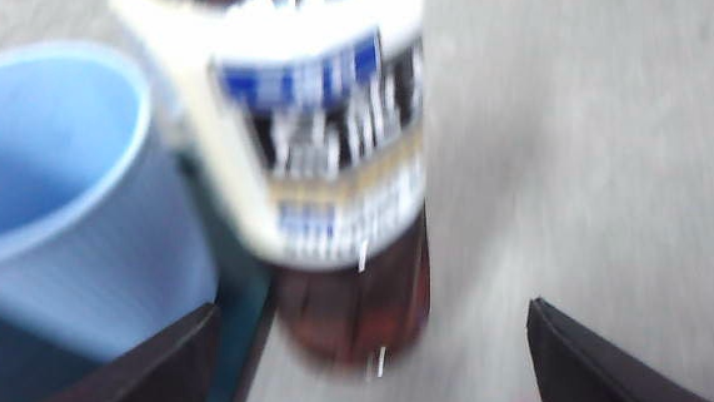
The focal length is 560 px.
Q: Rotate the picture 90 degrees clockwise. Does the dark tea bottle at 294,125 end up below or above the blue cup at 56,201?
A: below
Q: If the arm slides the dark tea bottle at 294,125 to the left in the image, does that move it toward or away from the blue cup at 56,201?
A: toward
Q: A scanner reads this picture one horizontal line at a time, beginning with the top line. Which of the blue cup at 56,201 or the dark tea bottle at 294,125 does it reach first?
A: the dark tea bottle
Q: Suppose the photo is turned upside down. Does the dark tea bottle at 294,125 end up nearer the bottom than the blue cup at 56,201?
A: yes
